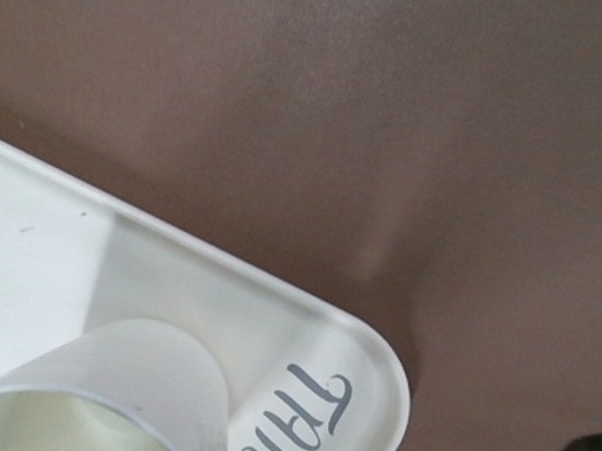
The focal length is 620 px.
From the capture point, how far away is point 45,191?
0.199 metres

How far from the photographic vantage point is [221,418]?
0.186m

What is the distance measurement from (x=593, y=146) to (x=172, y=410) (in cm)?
14.8

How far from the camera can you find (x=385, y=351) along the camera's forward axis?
19.8 cm

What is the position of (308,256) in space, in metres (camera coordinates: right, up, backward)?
(0.002, -0.011, -0.204)

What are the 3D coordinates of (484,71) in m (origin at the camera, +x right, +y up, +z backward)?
(0.055, 0.046, -0.194)

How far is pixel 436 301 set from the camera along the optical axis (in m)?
0.205

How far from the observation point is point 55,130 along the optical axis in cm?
20.0

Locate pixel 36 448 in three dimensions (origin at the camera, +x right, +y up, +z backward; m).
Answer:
(-0.081, -0.068, -0.179)

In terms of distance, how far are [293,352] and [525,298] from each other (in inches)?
3.07

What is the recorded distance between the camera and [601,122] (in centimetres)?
19.6

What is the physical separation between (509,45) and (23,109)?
0.153 meters

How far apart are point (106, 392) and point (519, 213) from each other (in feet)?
0.450

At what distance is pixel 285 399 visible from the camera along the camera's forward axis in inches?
8.16

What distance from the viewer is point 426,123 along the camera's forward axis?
19.7cm

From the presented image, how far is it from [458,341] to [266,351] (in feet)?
0.211

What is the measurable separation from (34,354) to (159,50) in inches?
4.37

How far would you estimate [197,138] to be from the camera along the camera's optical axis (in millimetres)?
199
